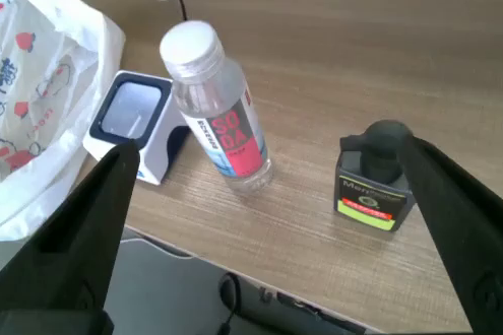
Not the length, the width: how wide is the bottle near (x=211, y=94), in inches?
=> 2.1 in
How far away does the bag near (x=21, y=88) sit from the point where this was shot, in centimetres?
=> 51.3 cm
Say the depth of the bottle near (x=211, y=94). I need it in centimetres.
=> 23.0 cm
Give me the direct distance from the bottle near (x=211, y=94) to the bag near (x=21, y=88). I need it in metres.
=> 0.434 m
